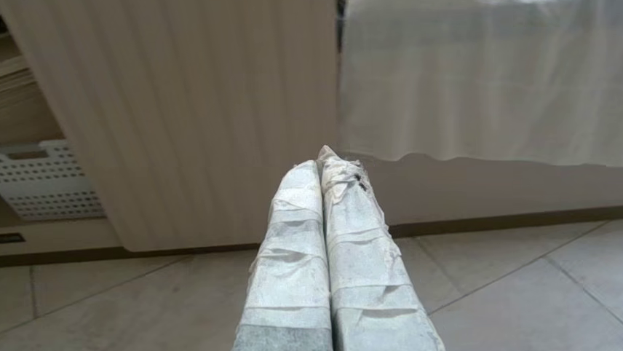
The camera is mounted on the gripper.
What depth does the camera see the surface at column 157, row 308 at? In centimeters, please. The surface at column 157, row 308 sits about 82.9cm away.
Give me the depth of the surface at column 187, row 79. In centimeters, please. Maybe 63.2cm.
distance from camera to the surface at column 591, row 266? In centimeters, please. About 84.8cm from the camera.
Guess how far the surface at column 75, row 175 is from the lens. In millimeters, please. It's about 822mm away.
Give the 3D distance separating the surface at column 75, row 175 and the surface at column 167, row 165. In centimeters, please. About 22.1cm apart.
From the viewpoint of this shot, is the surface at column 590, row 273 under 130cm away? yep
